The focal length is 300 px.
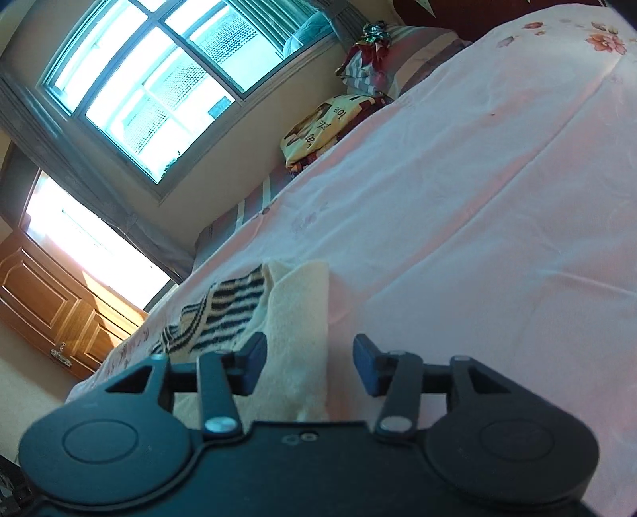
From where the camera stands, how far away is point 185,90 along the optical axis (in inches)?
60.86

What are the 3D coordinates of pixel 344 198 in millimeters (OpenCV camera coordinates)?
(34, -77, 303)

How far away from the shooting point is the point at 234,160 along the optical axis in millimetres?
1729

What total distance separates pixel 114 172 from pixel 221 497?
220.2cm

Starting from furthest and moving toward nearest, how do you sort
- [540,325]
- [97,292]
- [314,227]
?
[97,292] > [314,227] > [540,325]

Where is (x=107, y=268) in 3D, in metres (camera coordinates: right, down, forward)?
(-2.092, -0.028, 2.511)

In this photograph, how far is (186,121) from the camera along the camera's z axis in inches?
65.89

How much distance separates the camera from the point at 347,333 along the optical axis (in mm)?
189

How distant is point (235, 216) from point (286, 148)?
0.503m

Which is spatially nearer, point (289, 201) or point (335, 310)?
point (335, 310)

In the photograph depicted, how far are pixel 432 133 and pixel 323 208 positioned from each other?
145mm

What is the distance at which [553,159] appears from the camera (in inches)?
5.77

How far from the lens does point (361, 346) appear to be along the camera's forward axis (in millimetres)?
118

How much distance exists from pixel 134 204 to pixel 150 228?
22.0 cm

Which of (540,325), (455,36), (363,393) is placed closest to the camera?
(540,325)

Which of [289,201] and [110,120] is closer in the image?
[289,201]

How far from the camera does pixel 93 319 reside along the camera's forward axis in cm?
198.4

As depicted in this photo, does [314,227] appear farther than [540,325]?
Yes

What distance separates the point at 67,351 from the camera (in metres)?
1.630

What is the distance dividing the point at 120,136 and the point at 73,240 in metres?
1.435

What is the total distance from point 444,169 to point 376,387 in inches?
7.89

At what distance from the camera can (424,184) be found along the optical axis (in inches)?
9.04

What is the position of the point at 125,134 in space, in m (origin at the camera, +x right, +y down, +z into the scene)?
(-1.293, -0.953, 1.597)
